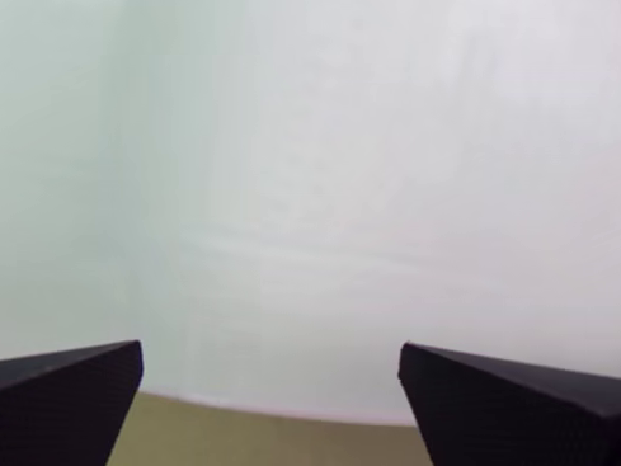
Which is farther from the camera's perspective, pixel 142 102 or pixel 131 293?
pixel 131 293

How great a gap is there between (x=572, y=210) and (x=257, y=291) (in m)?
0.425

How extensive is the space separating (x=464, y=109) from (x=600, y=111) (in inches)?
8.02

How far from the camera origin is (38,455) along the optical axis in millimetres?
55

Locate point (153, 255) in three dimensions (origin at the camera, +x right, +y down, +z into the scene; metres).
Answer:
(-0.178, 0.026, 0.478)

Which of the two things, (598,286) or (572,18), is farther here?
(598,286)

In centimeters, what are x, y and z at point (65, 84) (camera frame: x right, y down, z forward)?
(-24.1, -15.1, 37.1)

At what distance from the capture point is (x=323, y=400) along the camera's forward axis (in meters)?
0.595

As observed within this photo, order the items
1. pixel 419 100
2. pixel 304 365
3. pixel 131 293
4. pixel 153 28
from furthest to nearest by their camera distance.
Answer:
pixel 304 365
pixel 131 293
pixel 419 100
pixel 153 28

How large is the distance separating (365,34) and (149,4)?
0.675ft

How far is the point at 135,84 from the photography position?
1.261ft

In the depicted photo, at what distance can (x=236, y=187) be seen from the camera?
1.482ft

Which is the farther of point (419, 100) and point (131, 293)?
point (131, 293)

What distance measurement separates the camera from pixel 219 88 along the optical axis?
399 millimetres

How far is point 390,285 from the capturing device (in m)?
0.530

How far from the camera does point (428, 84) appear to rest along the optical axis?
420 mm

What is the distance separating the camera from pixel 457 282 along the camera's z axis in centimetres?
54.1

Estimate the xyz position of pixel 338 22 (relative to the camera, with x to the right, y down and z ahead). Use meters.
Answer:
(0.029, -0.199, 0.382)

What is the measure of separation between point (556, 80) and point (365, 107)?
23.7 cm

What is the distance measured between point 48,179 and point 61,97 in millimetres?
96

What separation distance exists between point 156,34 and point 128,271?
270mm

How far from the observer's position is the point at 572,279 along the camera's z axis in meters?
0.565

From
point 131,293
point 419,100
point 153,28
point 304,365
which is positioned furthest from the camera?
point 304,365
